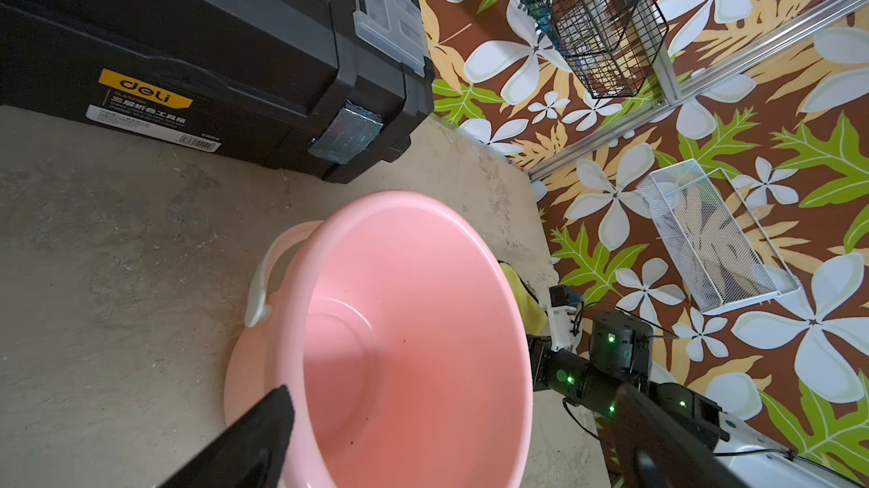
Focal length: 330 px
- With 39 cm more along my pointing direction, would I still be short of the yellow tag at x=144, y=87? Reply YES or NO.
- NO
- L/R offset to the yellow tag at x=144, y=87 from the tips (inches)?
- Looks like 9.1 in to the left.
